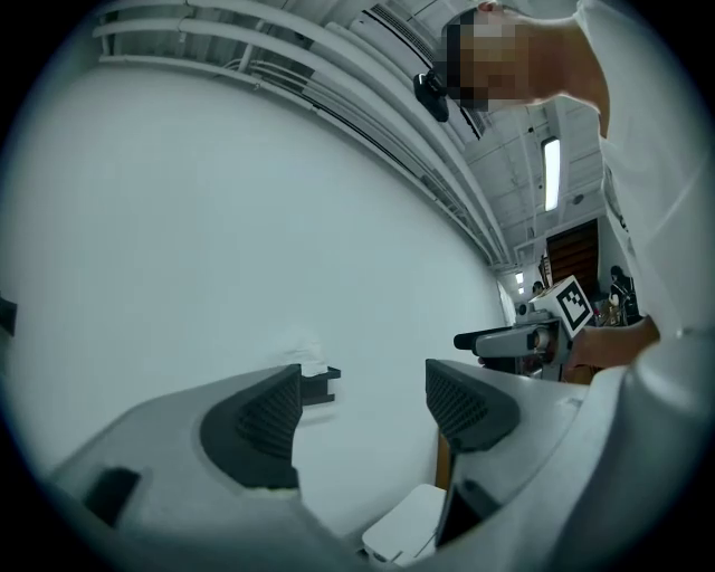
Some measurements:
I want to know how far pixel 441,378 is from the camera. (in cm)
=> 7.4 centimetres
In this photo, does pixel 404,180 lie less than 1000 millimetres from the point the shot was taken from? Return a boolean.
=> false
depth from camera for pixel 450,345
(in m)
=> 1.131 metres
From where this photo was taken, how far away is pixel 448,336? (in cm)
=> 113.9 centimetres
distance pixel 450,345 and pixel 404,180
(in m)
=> 1.514 metres
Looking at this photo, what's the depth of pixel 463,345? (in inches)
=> 9.1 inches
